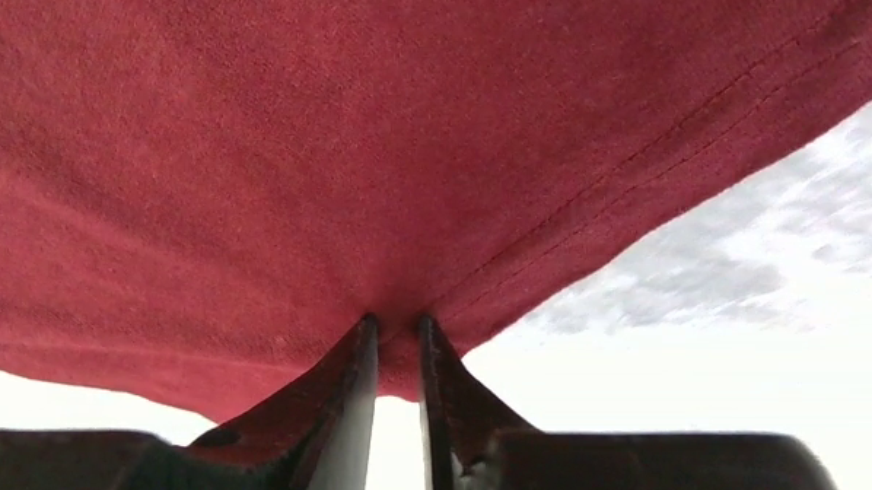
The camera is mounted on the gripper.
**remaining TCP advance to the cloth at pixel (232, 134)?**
7 mm

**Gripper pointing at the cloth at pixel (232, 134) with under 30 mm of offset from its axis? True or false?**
False

